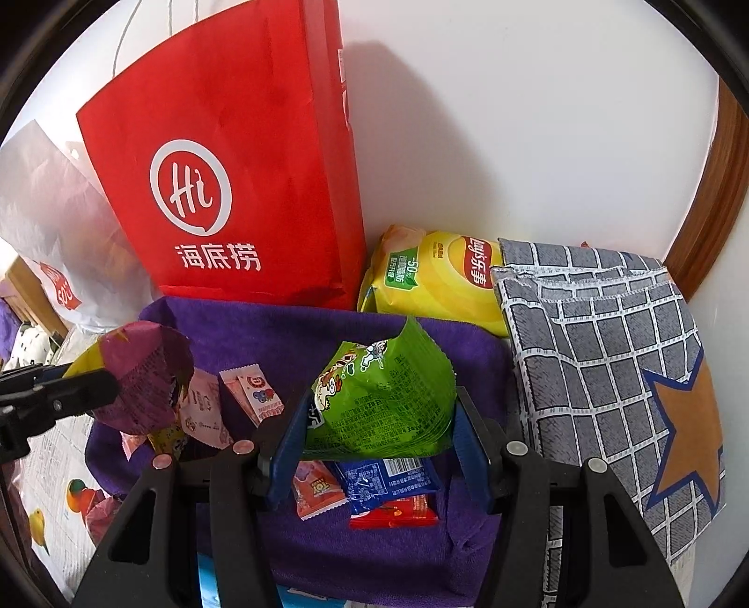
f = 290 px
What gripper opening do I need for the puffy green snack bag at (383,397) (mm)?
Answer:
51 millimeters
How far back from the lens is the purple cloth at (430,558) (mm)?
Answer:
136 millimeters
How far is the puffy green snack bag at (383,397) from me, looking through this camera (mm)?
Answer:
87 millimeters
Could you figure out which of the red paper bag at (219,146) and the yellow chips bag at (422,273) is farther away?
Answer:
the yellow chips bag
